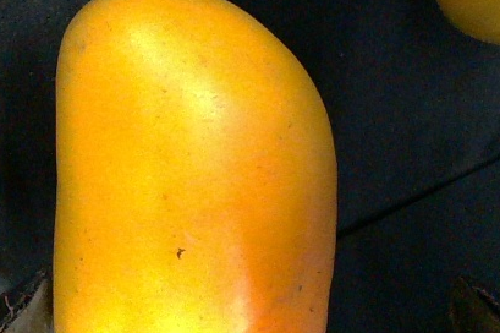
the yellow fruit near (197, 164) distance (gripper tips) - 3.5 cm
